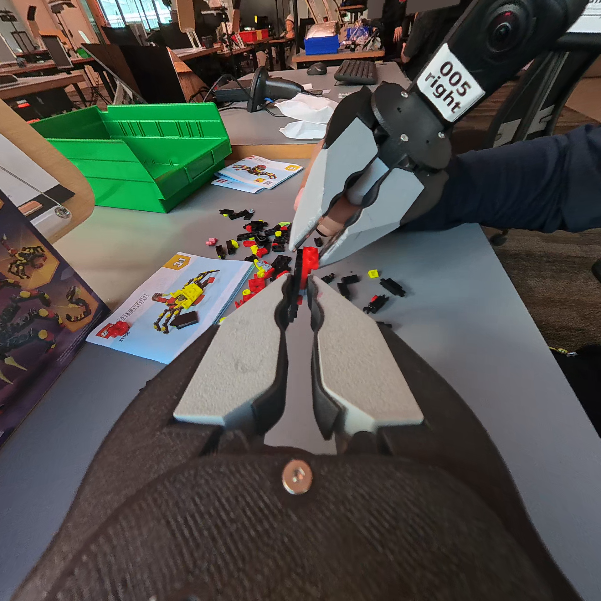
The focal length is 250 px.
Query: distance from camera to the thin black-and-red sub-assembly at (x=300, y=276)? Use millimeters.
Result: Roughly 136 mm from the viewpoint.
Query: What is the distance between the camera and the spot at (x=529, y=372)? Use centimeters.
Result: Roughly 18.2 cm.
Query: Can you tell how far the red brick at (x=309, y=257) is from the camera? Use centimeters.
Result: 13.6 cm.
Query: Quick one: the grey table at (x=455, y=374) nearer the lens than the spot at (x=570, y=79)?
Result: yes
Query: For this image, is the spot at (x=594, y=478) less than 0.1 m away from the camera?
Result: no
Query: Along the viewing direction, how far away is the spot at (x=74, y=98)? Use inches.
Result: Roughly 161.0 in from the viewpoint.
